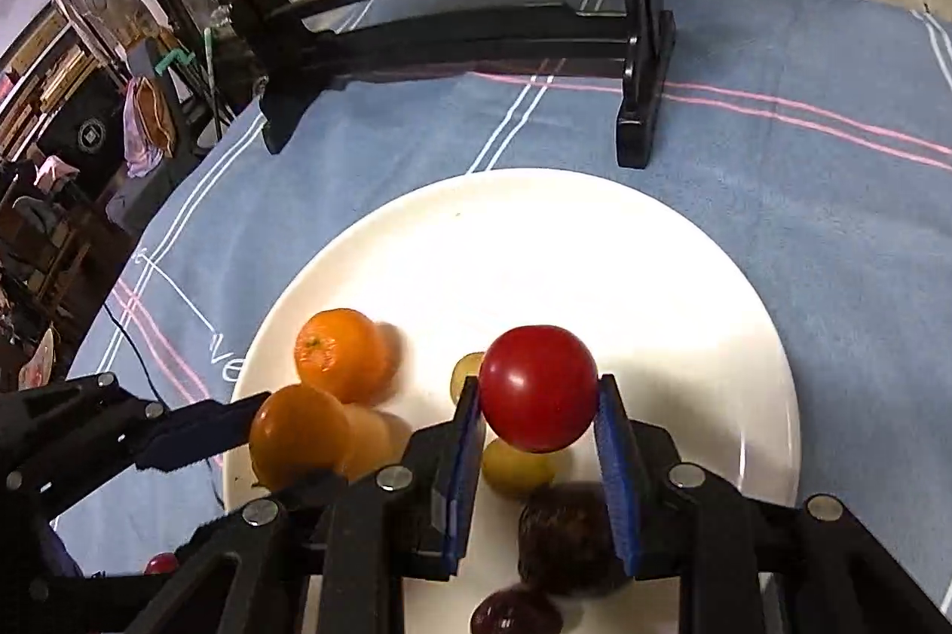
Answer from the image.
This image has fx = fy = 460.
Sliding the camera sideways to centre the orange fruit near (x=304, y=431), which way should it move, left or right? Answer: Left.
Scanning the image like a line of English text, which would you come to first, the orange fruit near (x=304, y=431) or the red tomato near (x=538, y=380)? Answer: The orange fruit.
